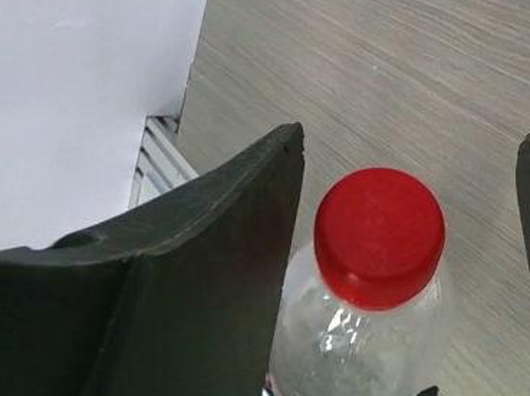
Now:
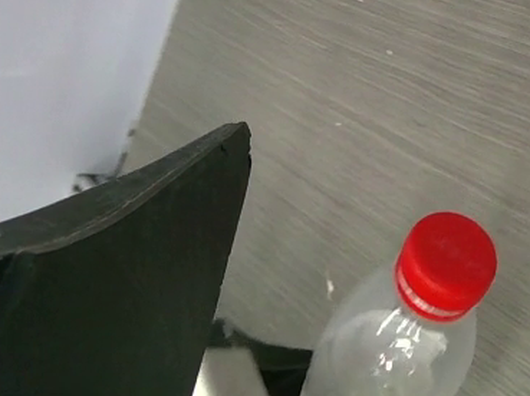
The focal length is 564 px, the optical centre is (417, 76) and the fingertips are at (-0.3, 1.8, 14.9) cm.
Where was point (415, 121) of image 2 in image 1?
[451, 64]
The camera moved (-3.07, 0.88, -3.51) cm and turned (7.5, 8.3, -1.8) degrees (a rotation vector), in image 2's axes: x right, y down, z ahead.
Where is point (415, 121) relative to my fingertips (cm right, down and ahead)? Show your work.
Same point in image 1: (451, 64)
Lens distortion: small
With the camera's turn undone = (451, 64) rotated by (-7.5, -8.3, 1.8) degrees = (368, 138)
Shift in x = 368 - 415 = -47 px
Pixels from centre = 368 - 417 = -49 px
Depth = (focal length · move right - pixels from centre · move ahead) / shift = (564 · (-3.07) - (-49) · (-3.51)) / (-47) = (-1731.48 - 171.99) / (-47) = -1903.47 / (-47) = 40.5 cm
Right of the camera = (x - centre x) · depth / focal length = (415 - 417) · 40.5 / 564 = -0.1 cm
Down from the camera = (y - centre y) · depth / focal length = (121 - 76) · 40.5 / 564 = 3.2 cm
From the fingertips = (right, down, depth) - fingertips = (-0.1, 3.2, 40.5) - (-0.3, 1.8, 14.9) = (0.2, 1.4, 25.6) cm
Between the fingers? no
